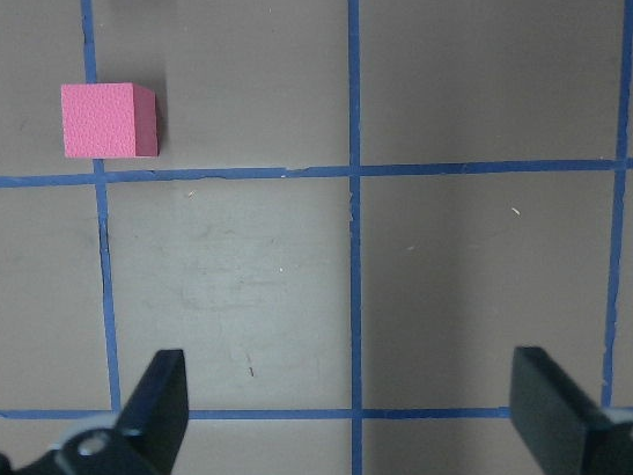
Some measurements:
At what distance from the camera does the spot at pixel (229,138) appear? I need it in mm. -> 496
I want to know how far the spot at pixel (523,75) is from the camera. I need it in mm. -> 480
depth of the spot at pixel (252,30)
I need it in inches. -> 18.9
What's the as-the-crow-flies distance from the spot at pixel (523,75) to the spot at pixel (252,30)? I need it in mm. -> 244
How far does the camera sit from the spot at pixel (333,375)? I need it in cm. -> 53.1
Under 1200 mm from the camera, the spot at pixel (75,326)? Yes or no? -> Yes.
